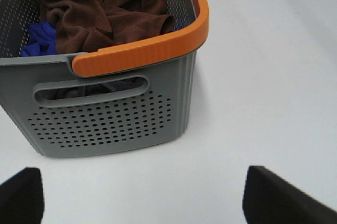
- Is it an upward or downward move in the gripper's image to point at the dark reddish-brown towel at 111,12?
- up
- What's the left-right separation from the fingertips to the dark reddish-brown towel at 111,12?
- 4.8 cm left
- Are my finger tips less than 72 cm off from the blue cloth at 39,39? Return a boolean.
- true
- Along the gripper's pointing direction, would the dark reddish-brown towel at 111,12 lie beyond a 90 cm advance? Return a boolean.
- false
